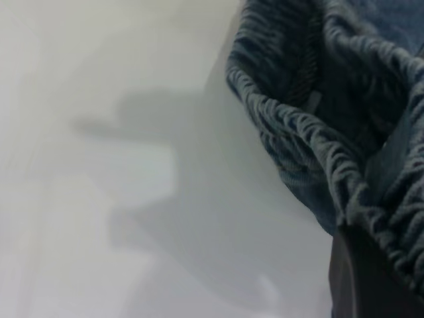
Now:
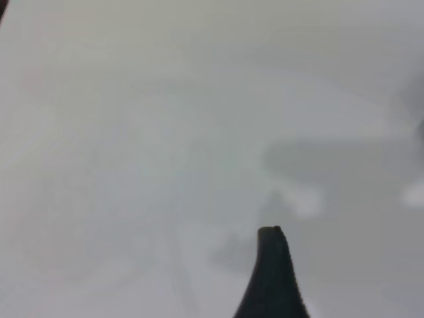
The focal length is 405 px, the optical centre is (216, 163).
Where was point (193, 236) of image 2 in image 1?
out of view
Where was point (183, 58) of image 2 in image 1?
out of view
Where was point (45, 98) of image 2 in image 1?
out of view
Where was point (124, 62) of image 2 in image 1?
out of view
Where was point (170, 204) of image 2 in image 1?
out of view
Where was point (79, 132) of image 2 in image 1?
out of view
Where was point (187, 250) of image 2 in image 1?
out of view
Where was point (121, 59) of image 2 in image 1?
out of view
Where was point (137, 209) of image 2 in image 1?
out of view
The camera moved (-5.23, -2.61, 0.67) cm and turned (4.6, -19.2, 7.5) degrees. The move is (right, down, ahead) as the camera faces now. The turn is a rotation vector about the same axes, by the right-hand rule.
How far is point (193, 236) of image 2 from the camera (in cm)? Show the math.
Match in image 1: out of view, so can't triangulate
Depth ≈ 24.6 cm
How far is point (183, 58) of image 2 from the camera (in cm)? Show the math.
Match in image 1: out of view, so can't triangulate
Depth ≈ 26.1 cm
